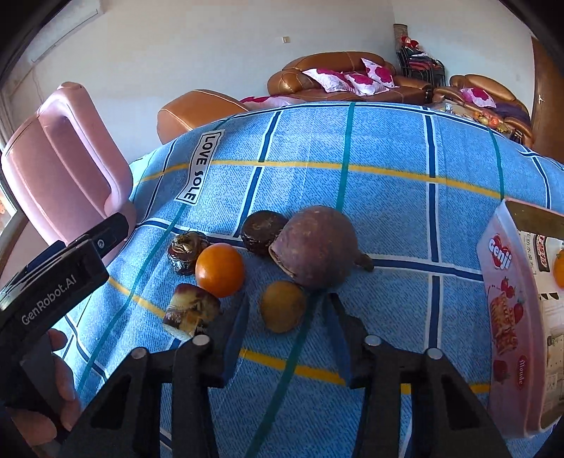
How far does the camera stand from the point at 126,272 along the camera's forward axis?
6.99 inches

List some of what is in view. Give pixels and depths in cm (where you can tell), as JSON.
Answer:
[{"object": "large purple fruit", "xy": [317, 247], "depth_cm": 10.6}, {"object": "small yellow-brown fruit", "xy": [283, 305], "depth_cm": 11.0}, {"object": "dark round fruit", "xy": [263, 231], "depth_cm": 14.6}, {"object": "orange", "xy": [559, 268]}, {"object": "dark wrinkled fruit", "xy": [186, 254], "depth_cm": 15.2}, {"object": "pink Genji box", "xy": [511, 317]}]

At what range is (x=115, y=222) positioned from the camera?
105 millimetres

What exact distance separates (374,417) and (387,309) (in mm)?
86

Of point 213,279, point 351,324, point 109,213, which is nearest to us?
point 351,324

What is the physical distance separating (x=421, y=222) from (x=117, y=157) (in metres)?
0.278

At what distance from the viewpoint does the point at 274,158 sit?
0.194 m

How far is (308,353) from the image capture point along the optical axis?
0.108m

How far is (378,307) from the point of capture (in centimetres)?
11.6

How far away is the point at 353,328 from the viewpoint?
0.258 feet

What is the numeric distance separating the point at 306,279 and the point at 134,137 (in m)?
2.184

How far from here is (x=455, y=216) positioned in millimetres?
135

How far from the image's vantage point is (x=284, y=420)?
85mm

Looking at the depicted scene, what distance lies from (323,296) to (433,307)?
7.2 cm

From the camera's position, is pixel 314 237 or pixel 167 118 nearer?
pixel 314 237

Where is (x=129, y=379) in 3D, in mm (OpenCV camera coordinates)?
(-53, 47, 48)

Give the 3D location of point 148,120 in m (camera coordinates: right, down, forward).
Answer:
(-1.247, -1.122, 1.460)

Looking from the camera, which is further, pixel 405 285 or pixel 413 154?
pixel 413 154
